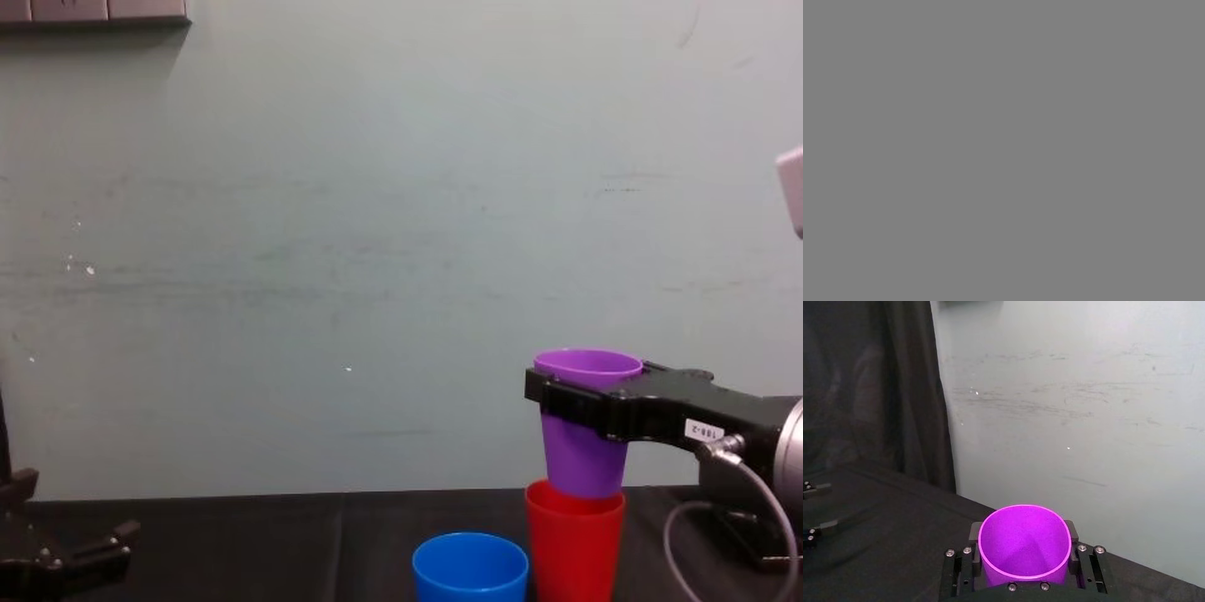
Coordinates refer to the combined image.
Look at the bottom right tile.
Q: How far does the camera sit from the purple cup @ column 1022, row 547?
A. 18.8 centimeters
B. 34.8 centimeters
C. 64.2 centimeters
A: A. 18.8 centimeters
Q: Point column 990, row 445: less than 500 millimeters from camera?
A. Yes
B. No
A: B. No
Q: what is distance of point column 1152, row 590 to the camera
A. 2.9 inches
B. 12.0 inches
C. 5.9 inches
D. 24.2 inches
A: B. 12.0 inches
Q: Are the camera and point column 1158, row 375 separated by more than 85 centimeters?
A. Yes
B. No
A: B. No
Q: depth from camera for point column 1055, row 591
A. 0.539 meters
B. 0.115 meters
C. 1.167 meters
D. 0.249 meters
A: B. 0.115 meters
